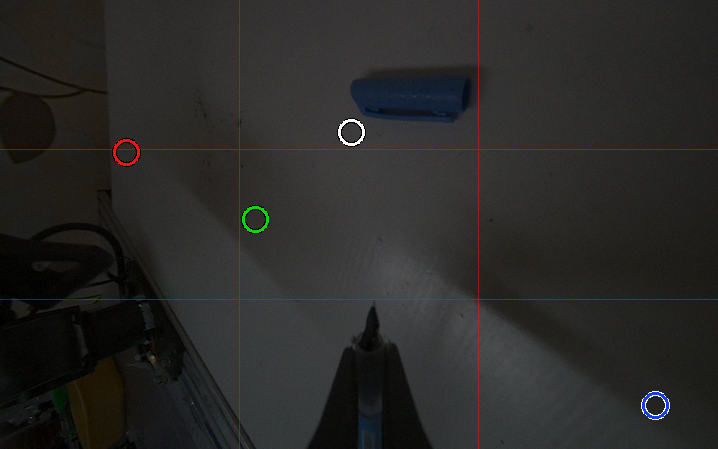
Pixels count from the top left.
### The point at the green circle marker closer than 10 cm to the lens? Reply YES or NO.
NO

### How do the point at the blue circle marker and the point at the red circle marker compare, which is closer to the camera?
point at the blue circle marker

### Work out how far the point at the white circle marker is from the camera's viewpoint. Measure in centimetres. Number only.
14.2

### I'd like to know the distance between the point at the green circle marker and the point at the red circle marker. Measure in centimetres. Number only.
34.8

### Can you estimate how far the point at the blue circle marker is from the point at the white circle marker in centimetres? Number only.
16.0

